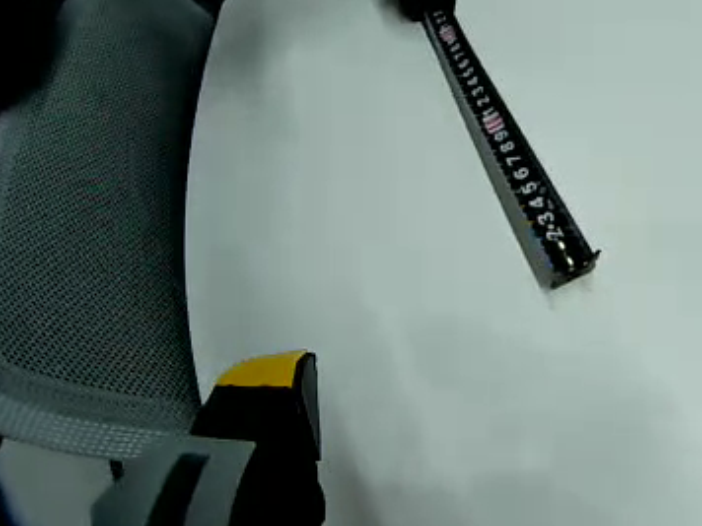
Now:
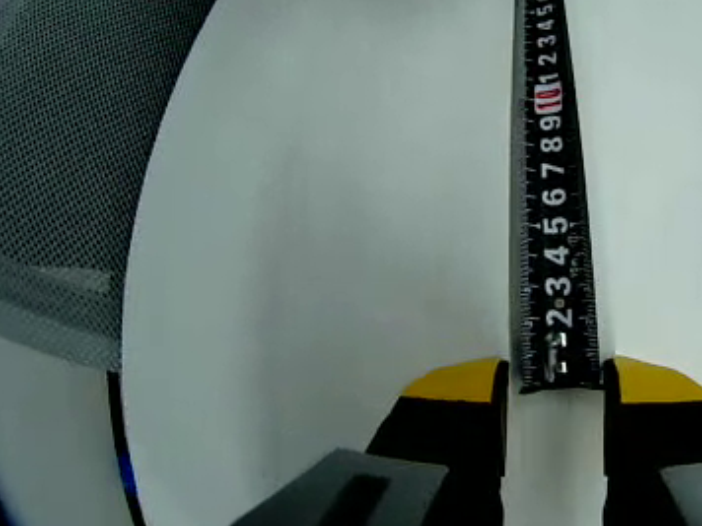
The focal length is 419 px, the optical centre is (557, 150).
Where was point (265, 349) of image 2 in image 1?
[359, 365]
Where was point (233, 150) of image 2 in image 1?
[272, 236]
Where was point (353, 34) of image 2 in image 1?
[337, 127]
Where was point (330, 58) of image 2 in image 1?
[326, 148]
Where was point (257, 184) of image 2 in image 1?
[305, 251]
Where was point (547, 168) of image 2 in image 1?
[512, 163]
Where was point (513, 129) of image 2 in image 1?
[480, 151]
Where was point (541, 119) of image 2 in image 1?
[496, 137]
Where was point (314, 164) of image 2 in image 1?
[348, 220]
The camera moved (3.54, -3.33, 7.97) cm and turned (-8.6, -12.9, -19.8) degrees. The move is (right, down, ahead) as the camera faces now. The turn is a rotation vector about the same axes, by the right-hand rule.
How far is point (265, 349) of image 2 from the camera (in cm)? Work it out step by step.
In image 1: (359, 365)
Lens distortion: too large to triangulate
Depth ~ 12.4 cm
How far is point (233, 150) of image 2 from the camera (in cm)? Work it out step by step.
In image 1: (272, 236)
Lens distortion: too large to triangulate
Depth ~ 15.9 cm
